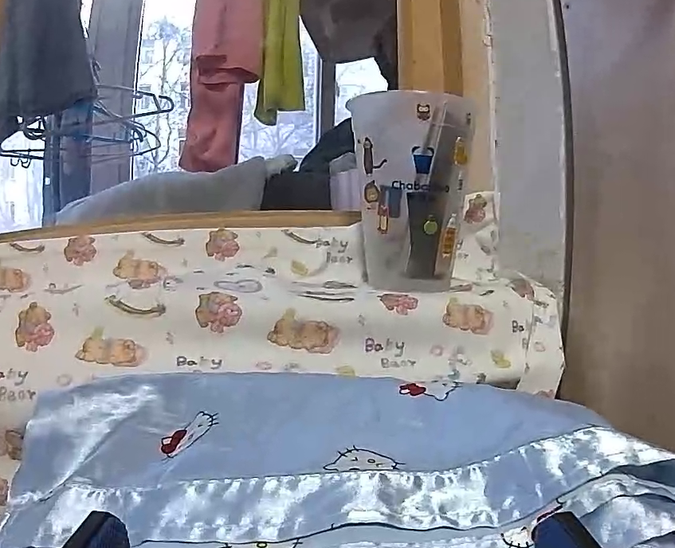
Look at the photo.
| camera-nearest of the printed cup at pixel (414, 187) and the spot at pixel (254, 469) | the spot at pixel (254, 469) |
| front-most of the spot at pixel (560, 239), the spot at pixel (215, 179) | the spot at pixel (560, 239) |
| estimated depth of the spot at pixel (425, 322) | 35 centimetres |
| far object the spot at pixel (368, 542) vs the spot at pixel (105, 240) | the spot at pixel (105, 240) |
| the spot at pixel (664, 113) camera depth | 28 centimetres |
| direct distance the printed cup at pixel (414, 187)–the spot at pixel (254, 469) | 25 centimetres |
| the spot at pixel (425, 322) to the spot at pixel (215, 179) dist | 39 centimetres |
